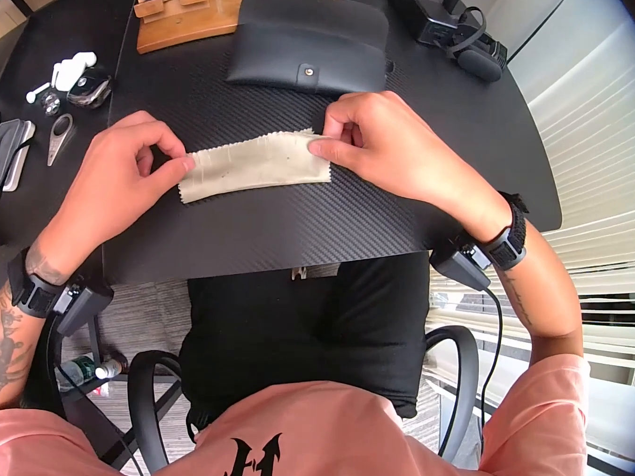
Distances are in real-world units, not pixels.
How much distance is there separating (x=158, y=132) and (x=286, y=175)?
0.386 ft

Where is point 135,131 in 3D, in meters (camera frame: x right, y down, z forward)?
(-0.136, -0.087, 0.181)

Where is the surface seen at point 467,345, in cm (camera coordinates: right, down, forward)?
(27.5, 17.9, 43.8)

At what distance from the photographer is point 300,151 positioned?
25.5 cm

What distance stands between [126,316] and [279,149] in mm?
1005

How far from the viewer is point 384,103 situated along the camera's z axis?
196mm

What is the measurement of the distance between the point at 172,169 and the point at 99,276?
4.98 inches

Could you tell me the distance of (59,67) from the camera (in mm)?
227

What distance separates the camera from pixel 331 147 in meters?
0.236

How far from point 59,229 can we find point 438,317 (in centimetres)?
111.2

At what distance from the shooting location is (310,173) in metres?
0.253

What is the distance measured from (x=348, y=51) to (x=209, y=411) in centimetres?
57.2

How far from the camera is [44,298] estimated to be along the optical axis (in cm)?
14.7

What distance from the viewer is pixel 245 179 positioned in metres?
0.244

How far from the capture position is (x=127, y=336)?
0.878 m

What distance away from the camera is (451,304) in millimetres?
1112

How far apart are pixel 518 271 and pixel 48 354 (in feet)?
1.599

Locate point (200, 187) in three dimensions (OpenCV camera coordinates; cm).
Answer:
(-10.0, -4.5, 23.3)
